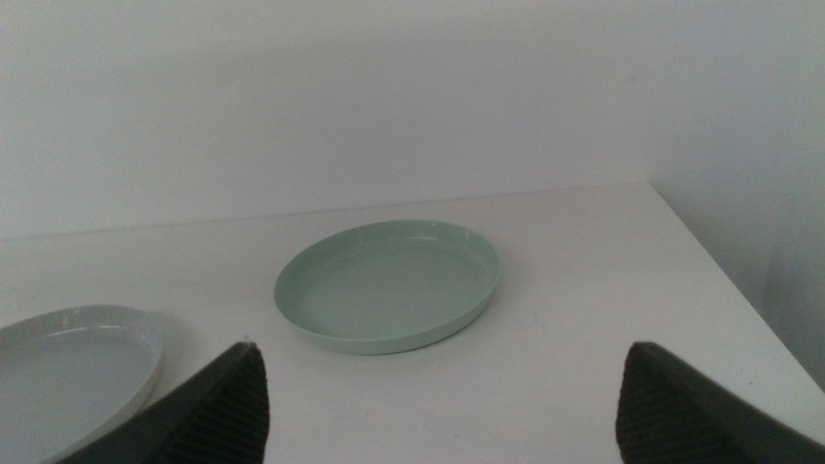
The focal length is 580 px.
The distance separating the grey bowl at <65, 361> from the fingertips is 42.3cm.
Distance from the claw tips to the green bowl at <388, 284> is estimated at 37.0cm.
